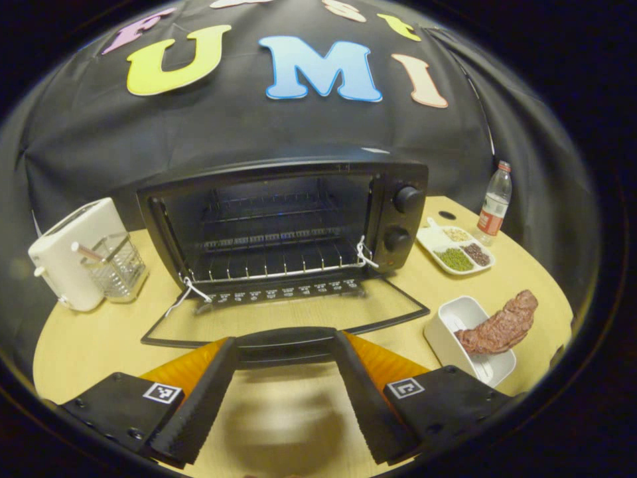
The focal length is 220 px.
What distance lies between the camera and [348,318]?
269mm

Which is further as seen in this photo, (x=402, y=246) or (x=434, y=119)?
(x=434, y=119)

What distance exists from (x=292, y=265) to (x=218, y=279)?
120 mm

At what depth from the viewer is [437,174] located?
68.0 centimetres

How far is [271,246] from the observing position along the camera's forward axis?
35.7 centimetres

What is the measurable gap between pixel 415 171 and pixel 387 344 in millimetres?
243

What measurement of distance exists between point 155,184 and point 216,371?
0.206m

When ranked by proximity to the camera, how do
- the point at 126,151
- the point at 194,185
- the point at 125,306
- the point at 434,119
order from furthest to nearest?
1. the point at 434,119
2. the point at 126,151
3. the point at 125,306
4. the point at 194,185

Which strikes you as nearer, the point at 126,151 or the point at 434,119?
the point at 126,151

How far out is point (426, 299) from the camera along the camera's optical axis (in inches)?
11.76

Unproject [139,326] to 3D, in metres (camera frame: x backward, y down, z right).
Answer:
(-0.211, 0.156, -0.267)

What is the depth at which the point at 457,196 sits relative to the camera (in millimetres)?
761

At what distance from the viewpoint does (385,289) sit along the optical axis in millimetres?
319

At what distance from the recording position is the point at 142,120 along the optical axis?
318mm

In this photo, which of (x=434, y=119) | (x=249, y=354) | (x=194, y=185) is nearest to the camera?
(x=249, y=354)

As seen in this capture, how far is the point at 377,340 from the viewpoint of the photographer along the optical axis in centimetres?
23.9

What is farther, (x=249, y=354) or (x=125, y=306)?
(x=125, y=306)

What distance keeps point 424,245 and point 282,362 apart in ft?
1.193

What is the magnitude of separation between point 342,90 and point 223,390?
0.697m

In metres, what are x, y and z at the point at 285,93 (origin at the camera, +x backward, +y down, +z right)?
(-0.426, -0.432, -0.061)

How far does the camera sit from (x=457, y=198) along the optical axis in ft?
2.513

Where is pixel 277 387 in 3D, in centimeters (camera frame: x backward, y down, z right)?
(-17.3, 18.2, -3.5)

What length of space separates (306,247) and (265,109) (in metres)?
0.412
